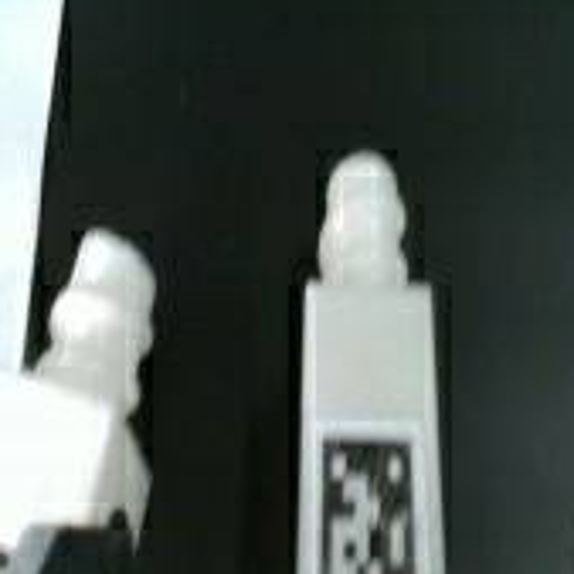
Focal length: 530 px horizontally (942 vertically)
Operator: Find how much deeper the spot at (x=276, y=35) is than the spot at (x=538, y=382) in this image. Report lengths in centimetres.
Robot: 3.7 centimeters.
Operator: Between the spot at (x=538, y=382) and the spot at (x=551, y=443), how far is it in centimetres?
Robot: 1.0 centimeters.
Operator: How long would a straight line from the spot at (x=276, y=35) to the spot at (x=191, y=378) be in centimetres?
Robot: 7.6 centimeters.
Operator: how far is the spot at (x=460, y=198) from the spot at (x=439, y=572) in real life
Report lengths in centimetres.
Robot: 8.0 centimeters.
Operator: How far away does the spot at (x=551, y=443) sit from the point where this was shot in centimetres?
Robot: 14.6 centimeters.
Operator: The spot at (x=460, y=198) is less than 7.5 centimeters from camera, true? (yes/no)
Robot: No.
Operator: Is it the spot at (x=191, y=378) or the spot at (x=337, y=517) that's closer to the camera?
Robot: The spot at (x=337, y=517).
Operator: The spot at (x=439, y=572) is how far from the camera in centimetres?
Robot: 11.0 centimeters.
